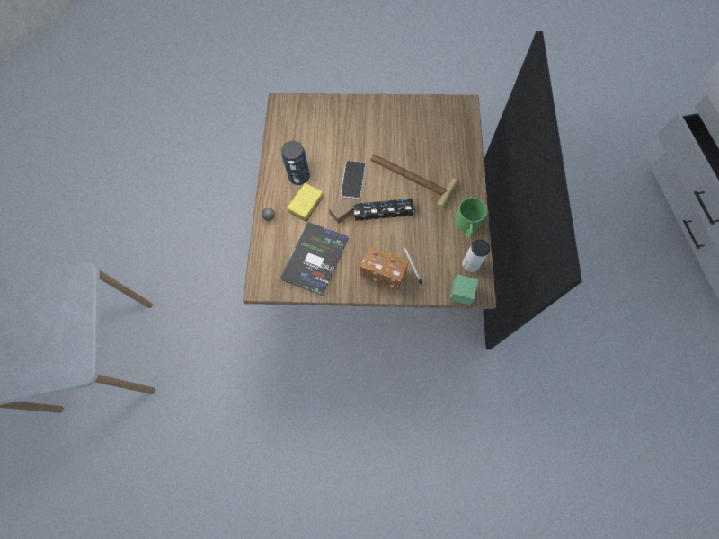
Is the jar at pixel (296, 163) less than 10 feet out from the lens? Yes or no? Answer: yes
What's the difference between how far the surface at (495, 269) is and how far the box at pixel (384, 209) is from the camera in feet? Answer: 1.2 feet
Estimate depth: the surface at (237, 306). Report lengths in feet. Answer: 6.6 feet
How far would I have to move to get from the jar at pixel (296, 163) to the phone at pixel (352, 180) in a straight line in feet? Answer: 0.7 feet
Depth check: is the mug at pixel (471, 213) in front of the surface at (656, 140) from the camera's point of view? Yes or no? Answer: yes
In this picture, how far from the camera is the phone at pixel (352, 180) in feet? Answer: 4.9 feet
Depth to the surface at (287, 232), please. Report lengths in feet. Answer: 4.7 feet
